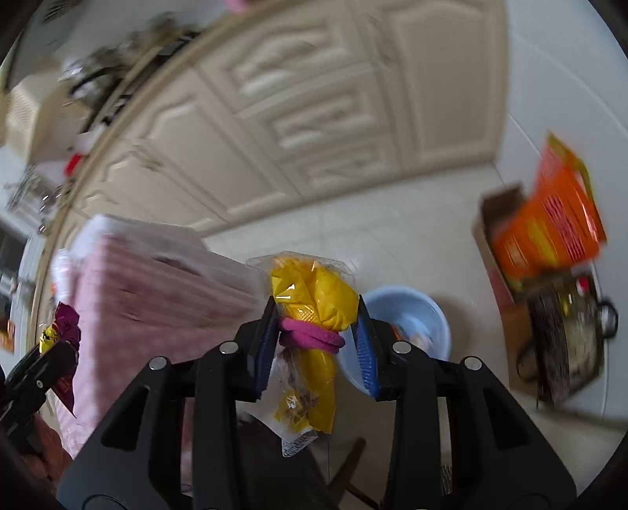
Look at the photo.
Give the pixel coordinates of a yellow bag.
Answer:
(x=314, y=314)
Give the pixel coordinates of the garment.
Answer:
I don't see the garment anywhere in the frame.
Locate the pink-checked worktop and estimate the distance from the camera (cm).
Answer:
(x=157, y=282), 27.7 centimetres
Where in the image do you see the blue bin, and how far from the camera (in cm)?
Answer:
(x=408, y=314), 63.5 centimetres
